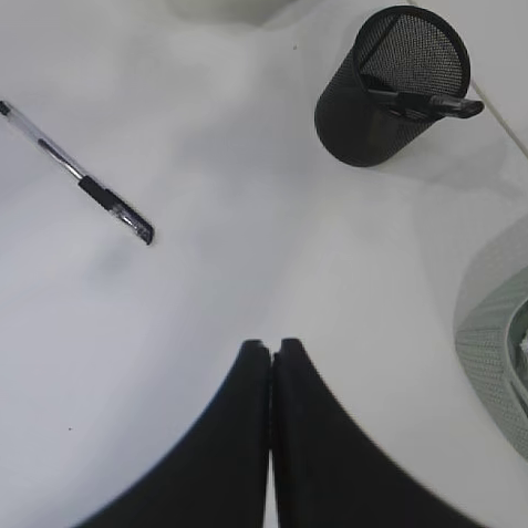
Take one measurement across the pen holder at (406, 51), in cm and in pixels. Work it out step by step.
Real size ~ 12.5 cm
Edges: (324, 144), (449, 25)
Size in the image = sqrt((449 - 324)**2 + (144 - 25)**2) = 173 px
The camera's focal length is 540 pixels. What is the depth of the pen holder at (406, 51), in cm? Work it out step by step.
Depth = focal length * real size / size in the image = 540 * 12.5 / 173 = 39.0 cm
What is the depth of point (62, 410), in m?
0.385
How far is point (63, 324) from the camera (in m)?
0.395
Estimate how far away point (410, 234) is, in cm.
45.3
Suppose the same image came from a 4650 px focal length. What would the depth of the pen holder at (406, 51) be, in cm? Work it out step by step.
Depth = focal length * real size / size in the image = 4650 * 12.5 / 173 = 336.0 cm
